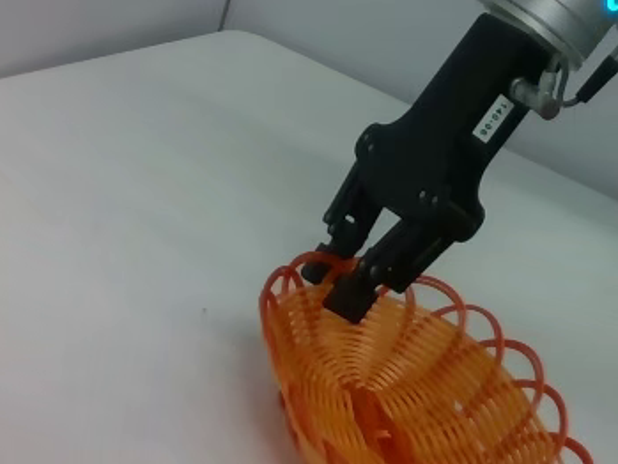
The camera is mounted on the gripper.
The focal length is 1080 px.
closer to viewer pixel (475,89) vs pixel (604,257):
pixel (475,89)
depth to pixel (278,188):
649 millimeters
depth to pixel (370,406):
447 millimeters
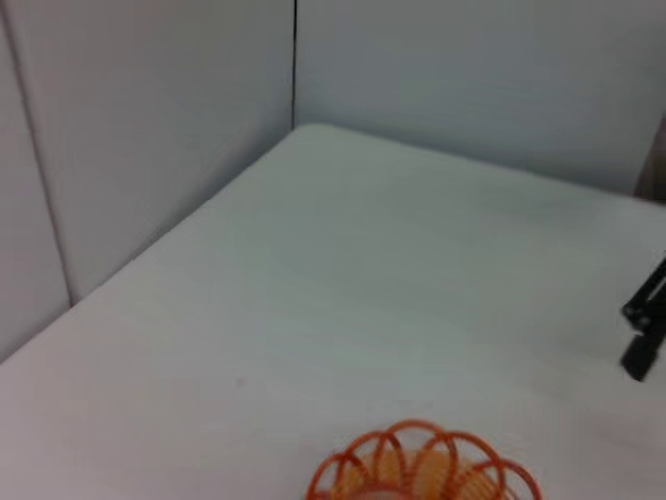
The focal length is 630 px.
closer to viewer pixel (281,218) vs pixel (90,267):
pixel (90,267)
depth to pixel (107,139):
450 millimeters
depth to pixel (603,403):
430 millimeters
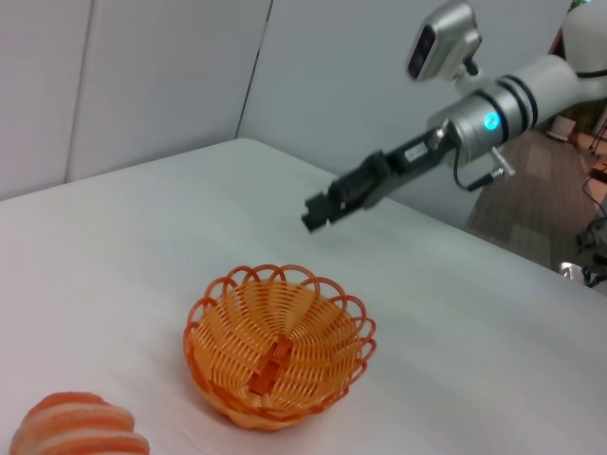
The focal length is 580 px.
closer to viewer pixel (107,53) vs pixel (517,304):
pixel (107,53)
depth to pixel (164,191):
642 millimeters
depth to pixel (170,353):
407 millimeters
